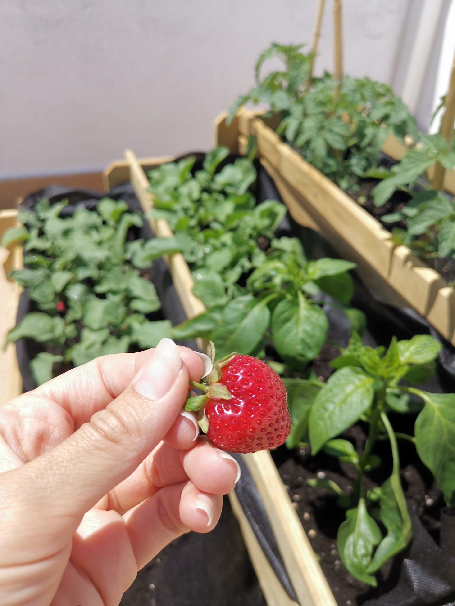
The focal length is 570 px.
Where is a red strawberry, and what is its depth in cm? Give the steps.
Position in the image: (244, 406)
Edge pixels: (220, 363), (268, 448)
Size in the image = √((268 - 220)² + (448 - 363)²) = 98 px
True size ≈ 3.3 cm
Depth = focal length · true size / size in the image = 570 · 3.3 / 98 = 19.2 cm
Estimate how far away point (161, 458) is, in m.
0.240
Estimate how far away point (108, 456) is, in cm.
17.5
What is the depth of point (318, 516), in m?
0.277
